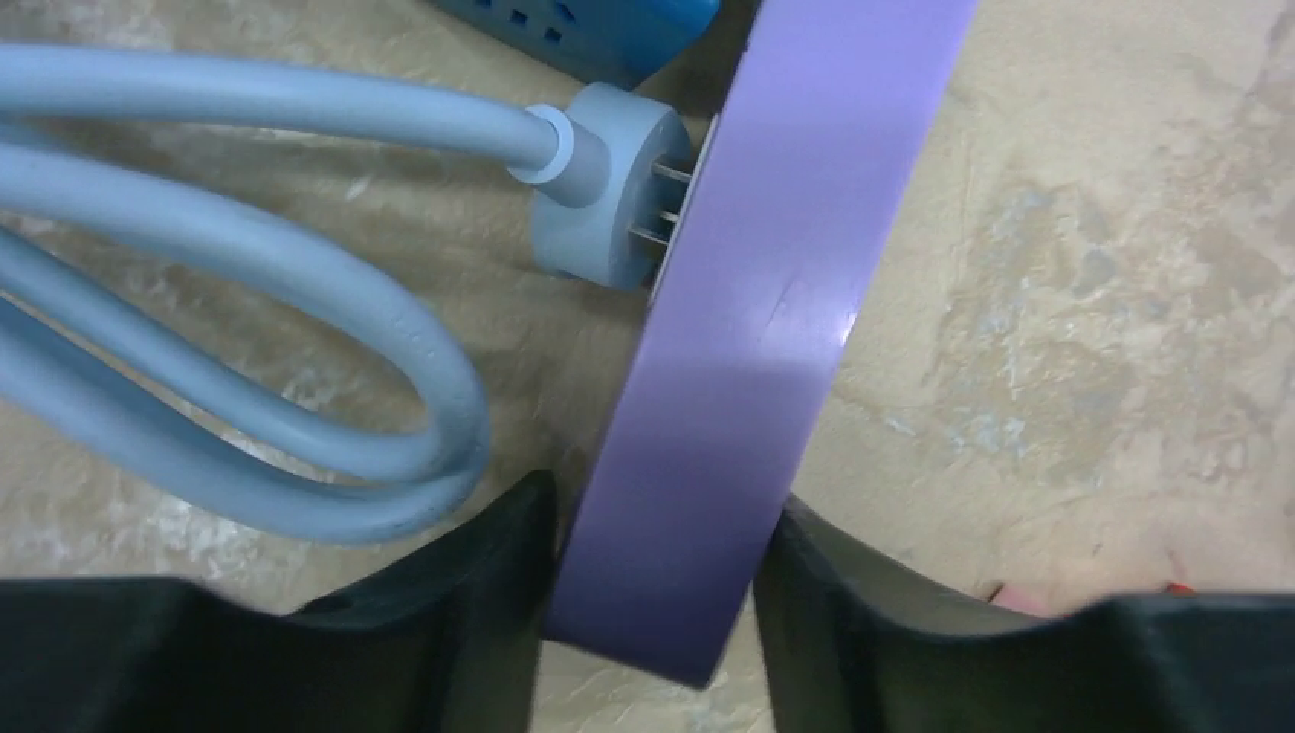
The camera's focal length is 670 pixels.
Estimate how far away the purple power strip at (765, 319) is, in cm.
10.0
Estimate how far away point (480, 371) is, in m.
0.145
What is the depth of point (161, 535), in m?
0.134
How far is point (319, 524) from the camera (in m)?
0.098
